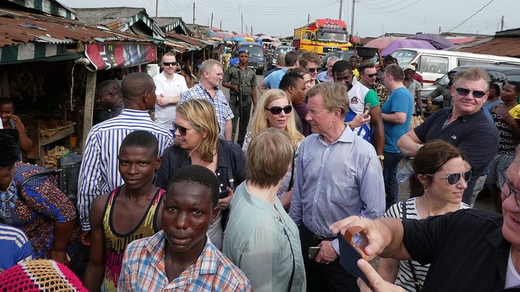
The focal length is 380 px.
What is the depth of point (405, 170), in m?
3.969
